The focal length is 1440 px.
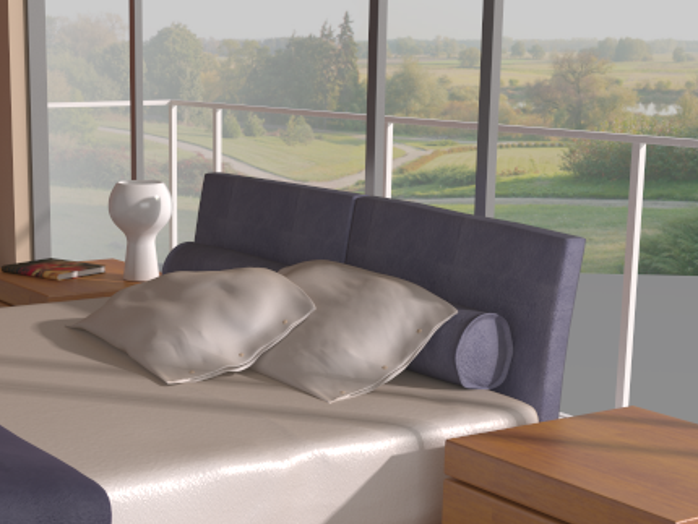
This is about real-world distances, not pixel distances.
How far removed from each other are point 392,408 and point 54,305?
1585 mm

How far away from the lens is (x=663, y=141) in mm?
4749

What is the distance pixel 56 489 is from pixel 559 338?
136 centimetres

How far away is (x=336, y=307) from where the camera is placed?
3631mm

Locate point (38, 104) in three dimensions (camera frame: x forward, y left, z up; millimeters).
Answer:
(6848, 1485, 753)

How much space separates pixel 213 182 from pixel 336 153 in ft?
62.5

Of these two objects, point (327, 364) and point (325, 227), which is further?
point (325, 227)

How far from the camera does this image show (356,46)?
2345cm

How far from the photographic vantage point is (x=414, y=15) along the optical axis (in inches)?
918

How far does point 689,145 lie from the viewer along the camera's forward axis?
4665mm

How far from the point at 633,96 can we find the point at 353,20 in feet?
15.0

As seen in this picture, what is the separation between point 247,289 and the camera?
3717mm

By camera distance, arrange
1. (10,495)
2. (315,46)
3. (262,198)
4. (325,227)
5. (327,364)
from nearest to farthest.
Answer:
1. (10,495)
2. (327,364)
3. (325,227)
4. (262,198)
5. (315,46)

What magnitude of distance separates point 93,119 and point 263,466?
70.6 feet

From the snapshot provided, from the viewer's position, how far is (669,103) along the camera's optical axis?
918 inches

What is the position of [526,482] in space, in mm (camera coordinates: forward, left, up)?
(2868, -351, -438)

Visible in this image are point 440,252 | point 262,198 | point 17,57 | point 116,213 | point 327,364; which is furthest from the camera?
point 17,57

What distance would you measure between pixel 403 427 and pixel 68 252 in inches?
852

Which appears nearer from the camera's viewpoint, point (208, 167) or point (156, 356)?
point (156, 356)

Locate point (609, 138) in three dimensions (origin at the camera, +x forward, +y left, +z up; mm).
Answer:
(4932, -860, 405)

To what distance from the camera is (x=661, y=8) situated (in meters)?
23.1

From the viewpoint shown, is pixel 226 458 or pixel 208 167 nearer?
pixel 226 458

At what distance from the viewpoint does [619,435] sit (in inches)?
123
